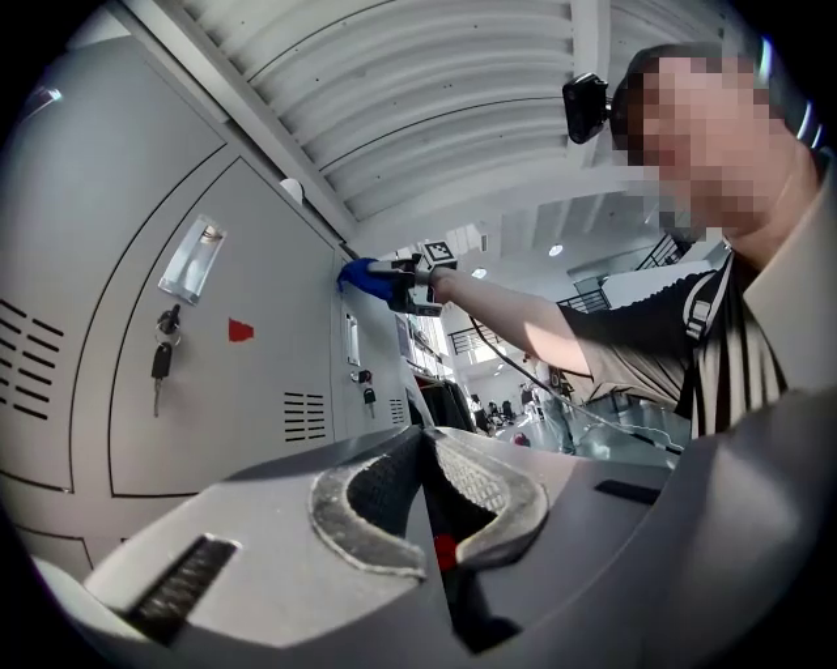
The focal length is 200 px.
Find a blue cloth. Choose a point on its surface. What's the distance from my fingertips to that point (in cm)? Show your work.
Where the fingertips would meet: at (431, 423), depth ≈ 11.0 cm
Blue cloth: at (353, 272), depth ≈ 39.3 cm
Forward = object depth - fingertip depth = 39.3 - 11.0 = 28.3 cm
Right of the fingertips ≈ -14.1 cm
Down from the fingertips ≈ -18.0 cm
Straight-line distance = √(forward² + right² + down²) = √(28.3² + (-14.1)² + (-18.0)²) = 36.4 cm
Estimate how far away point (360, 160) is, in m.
1.018
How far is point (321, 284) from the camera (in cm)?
33.8
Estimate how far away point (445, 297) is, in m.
0.397
